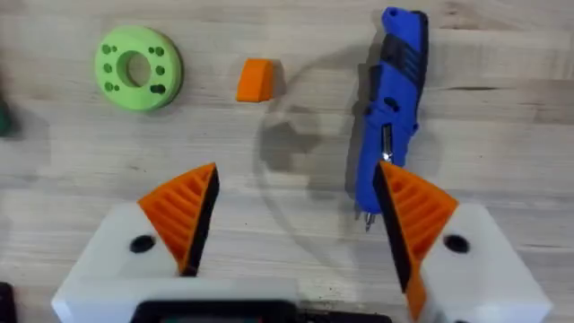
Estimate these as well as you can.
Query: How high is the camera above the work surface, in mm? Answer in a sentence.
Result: The camera is 364 mm above the work surface.
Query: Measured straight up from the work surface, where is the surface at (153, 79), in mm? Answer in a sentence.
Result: The surface at (153, 79) is 21 mm above the work surface.
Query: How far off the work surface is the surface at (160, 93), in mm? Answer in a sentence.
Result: Relative to the work surface, the height of the surface at (160, 93) is 20 mm.
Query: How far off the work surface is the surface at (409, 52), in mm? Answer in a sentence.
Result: The surface at (409, 52) is 37 mm above the work surface.
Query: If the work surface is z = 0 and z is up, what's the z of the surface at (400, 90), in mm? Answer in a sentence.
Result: Relative to the work surface, the height of the surface at (400, 90) is 39 mm.
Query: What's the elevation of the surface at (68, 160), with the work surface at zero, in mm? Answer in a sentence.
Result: Measured up from the work surface, the surface at (68, 160) is at 0 mm.
